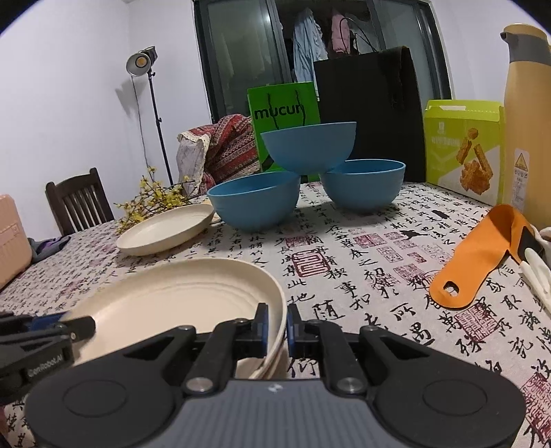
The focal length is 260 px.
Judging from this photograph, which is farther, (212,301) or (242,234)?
(242,234)

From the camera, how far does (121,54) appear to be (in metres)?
1.323

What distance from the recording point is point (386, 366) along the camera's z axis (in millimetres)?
61

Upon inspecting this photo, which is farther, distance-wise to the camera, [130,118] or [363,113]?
[130,118]

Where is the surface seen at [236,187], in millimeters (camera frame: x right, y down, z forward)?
(-76, -114, 465)

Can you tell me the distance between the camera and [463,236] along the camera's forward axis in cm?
27.5

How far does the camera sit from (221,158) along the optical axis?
1159mm

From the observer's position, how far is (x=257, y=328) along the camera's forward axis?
0.338 feet

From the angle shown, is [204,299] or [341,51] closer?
[204,299]

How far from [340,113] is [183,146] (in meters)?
0.872

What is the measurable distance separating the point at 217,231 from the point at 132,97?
1898mm

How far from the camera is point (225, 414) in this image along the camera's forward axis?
4.5cm

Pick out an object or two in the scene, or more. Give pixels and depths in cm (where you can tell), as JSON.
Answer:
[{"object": "yellow flask", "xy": [527, 103]}, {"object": "smaller cream plate", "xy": [165, 229], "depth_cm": 49.8}, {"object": "green snack box", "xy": [461, 151], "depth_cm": 38.7}, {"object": "large cream plate", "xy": [165, 303], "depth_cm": 20.2}]

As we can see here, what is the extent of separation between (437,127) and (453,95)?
2.469 metres

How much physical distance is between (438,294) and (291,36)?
10.407ft

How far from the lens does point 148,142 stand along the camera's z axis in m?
1.667

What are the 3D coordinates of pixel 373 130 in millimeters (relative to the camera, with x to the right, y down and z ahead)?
(237, -291, 549)

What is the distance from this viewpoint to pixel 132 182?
5.311 ft
